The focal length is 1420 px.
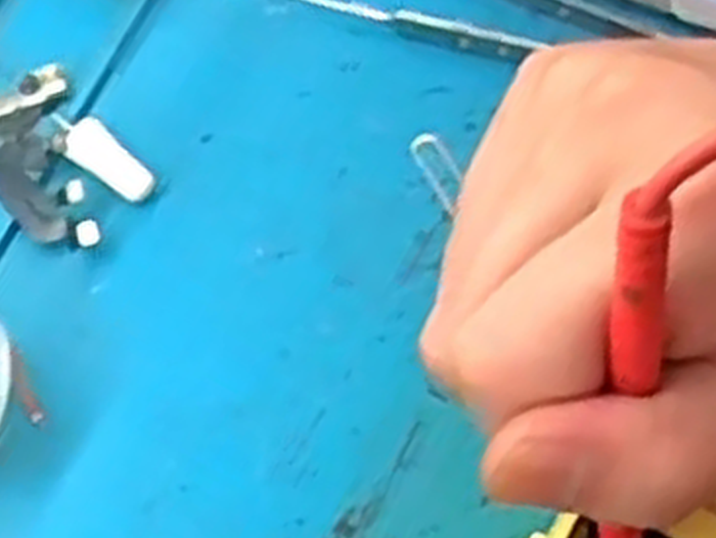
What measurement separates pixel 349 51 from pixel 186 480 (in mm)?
112

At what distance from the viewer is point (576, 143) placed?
23.1 cm

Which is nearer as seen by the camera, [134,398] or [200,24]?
[134,398]

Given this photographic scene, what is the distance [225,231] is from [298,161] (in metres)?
0.02

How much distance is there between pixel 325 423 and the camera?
0.32 meters

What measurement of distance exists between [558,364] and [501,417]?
0.01 metres

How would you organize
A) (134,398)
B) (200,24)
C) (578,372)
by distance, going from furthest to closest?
(200,24)
(134,398)
(578,372)

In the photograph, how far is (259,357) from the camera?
1.074 feet

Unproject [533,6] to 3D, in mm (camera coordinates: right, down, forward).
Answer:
(44, -65, 350)

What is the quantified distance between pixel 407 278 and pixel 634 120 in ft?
0.37

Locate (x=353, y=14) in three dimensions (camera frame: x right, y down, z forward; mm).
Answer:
(-1, -63, 350)

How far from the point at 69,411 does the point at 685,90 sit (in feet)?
0.53

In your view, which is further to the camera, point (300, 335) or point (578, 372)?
point (300, 335)

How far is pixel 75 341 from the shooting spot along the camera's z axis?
0.33m

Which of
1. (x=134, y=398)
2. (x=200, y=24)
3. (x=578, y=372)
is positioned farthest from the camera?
(x=200, y=24)

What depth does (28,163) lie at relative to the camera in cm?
34.1

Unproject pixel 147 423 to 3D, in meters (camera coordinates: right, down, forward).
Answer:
(-0.047, 0.035, 0.322)

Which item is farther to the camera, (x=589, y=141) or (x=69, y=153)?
(x=69, y=153)

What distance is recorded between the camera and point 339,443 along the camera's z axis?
0.32m

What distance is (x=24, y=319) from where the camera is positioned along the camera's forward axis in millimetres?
329

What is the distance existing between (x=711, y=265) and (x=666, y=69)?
3.7 centimetres

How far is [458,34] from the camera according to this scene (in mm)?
345

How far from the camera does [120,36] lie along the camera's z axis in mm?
350
